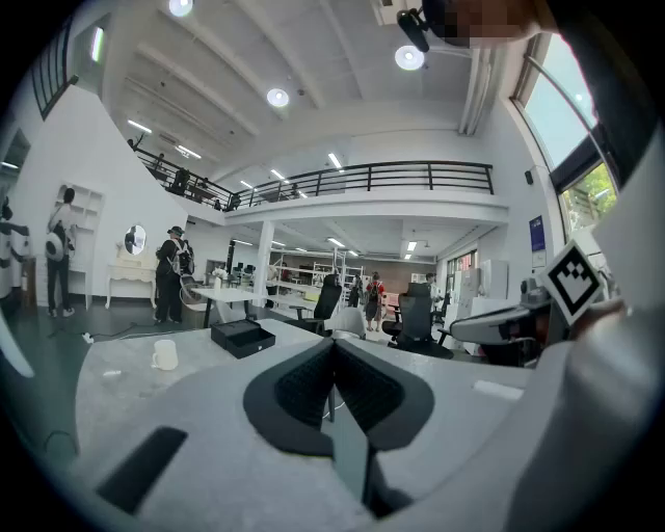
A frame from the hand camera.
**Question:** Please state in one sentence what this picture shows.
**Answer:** The picture shows a wide-angle view from a gripper held over a light-coloured table, with a spacious white indoor workspace behind it.

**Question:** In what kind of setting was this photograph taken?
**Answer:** A large indoor workspace

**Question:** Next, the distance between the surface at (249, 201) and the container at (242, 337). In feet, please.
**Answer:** My estimate is 18.0 ft.

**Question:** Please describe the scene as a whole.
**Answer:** A dark two-fingered gripper extends over a light-coloured table on which a white mug and an open black tray are placed. Beyond the table are office chairs, desks and several people in a high-ceilinged white room. A balcony with a dark railing runs along the upper level, and large windows are visible on the right.

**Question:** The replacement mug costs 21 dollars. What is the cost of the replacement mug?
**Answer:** The replacement mug costs 21 dollars.

